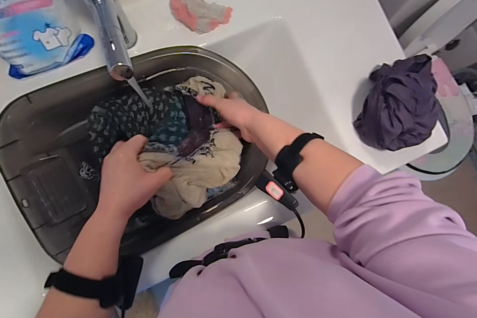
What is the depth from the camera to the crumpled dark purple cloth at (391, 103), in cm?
46.8
